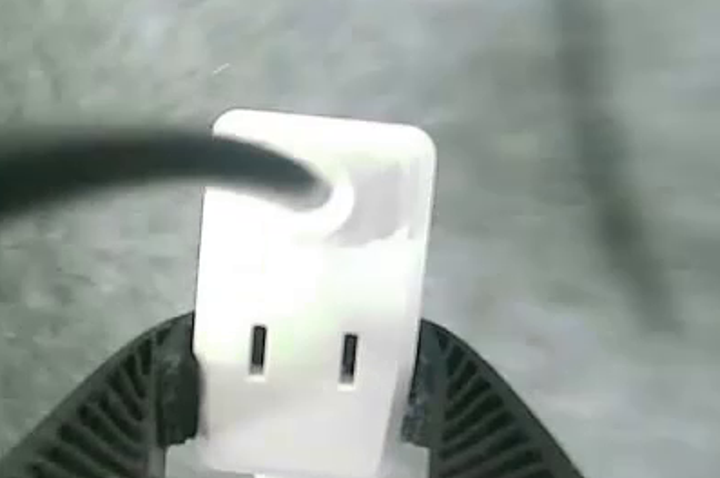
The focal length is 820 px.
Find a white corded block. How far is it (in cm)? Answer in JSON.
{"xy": [309, 296], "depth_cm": 11.8}
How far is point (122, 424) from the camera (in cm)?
10.2
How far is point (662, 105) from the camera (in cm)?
19.0
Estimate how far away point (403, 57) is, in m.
0.19
